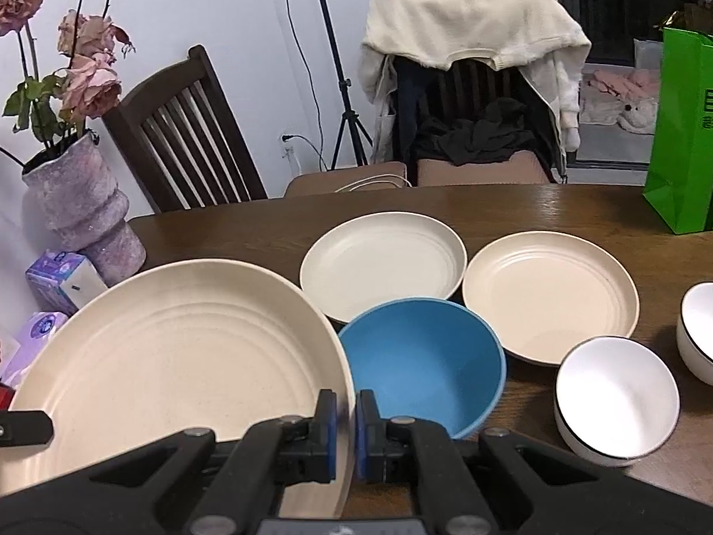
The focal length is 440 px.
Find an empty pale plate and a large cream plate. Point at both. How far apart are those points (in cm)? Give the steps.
Empty pale plate: at (383, 265), depth ≈ 53.5 cm
Large cream plate: at (167, 373), depth ≈ 18.9 cm
Offset across the image ≈ 15.1 cm
Depth offset = 53.5 - 18.9 = 34.6 cm
Total distance = √(offset across the image² + depth offset²) = √(15.1² + 34.6²) = 37.8 cm
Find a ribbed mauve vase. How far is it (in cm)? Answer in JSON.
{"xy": [80, 210], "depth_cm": 53.0}
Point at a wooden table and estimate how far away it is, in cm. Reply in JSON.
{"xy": [547, 210], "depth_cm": 56.0}
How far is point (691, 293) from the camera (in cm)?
33.5
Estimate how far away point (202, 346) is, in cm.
19.1
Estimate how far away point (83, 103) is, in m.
0.375
